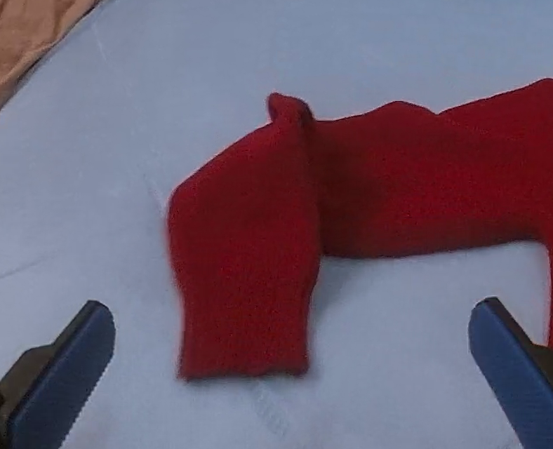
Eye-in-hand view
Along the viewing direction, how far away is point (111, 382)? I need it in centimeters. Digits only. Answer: 23.2
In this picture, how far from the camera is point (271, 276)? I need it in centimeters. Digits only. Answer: 24.0
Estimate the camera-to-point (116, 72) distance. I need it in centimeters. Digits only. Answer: 45.8
